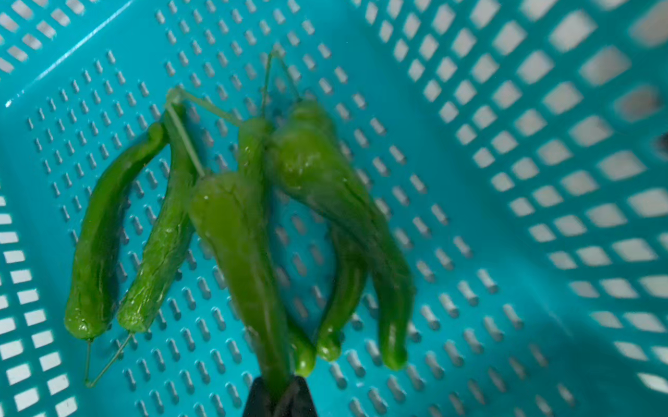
### Looking at this photo, what's the depth of the surface at (81, 15)? Roughly is fine.
0.17 m

### Looking at this photo, what's the depth of the surface at (467, 365)? Roughly is fine.
0.15 m

### Looking at this photo, what's the depth of the surface at (110, 20)? Roughly is fine.
0.18 m

### Looking at this photo, what's the depth of the surface at (375, 175)? Roughly is fine.
0.16 m

### Looking at this photo, what's the depth of the surface at (377, 5)? Roughly is fine.
0.15 m

### Looking at this photo, what's the depth of the surface at (579, 340)? Roughly is fine.
0.15 m

### Along the viewing direction, how far away is the surface at (648, 219)? Roughly is fine.
0.10 m

